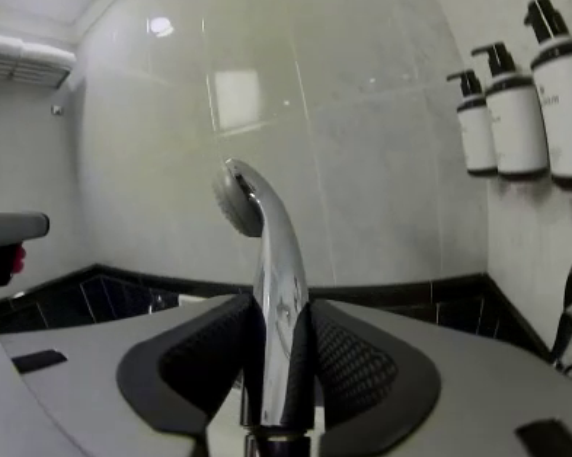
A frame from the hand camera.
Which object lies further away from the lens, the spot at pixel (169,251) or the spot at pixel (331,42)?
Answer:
spot at pixel (169,251)
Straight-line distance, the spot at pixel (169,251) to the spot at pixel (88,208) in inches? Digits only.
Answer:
23.7
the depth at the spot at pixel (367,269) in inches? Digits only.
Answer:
18.7
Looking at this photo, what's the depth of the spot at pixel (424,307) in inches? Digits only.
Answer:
18.1
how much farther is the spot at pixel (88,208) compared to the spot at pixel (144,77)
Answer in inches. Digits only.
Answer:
12.2
